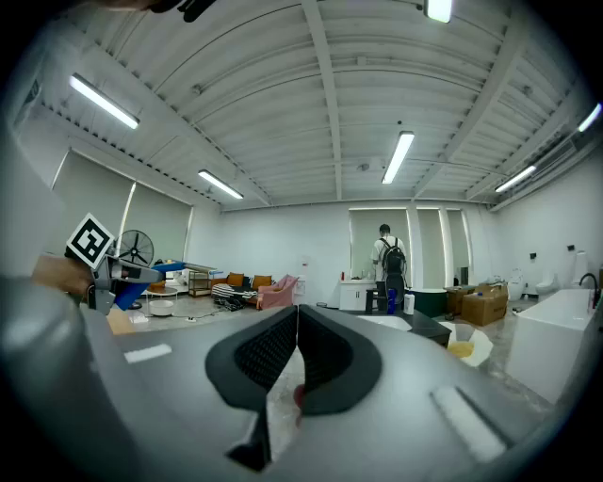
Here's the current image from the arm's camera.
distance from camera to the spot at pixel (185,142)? approximately 1.46 meters
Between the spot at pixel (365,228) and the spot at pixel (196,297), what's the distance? approximately 4.10 meters
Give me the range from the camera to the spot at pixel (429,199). approximately 2.48 meters
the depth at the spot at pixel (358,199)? approximately 2.87 meters
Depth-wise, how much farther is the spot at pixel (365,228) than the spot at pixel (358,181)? approximately 0.45 meters
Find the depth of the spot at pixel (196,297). approximately 2.65 meters
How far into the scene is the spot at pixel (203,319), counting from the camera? approximately 1.76 meters
